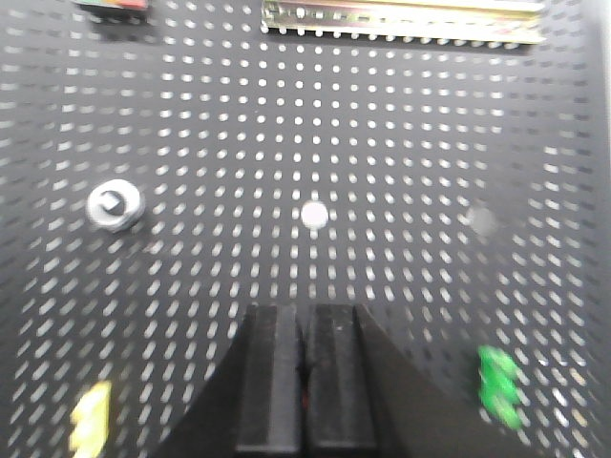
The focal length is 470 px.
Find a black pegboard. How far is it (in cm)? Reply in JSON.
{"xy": [382, 143], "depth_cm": 40.8}
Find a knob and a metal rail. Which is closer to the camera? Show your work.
Knob: at (115, 206), depth ≈ 35.8 cm
Metal rail: at (402, 18), depth ≈ 41.7 cm
Depths: 35.8 < 41.7
Closer to the camera: knob
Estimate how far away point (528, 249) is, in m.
0.404
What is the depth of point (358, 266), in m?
0.387
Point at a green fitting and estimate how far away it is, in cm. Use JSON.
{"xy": [498, 385], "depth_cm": 36.0}
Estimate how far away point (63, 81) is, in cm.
39.6
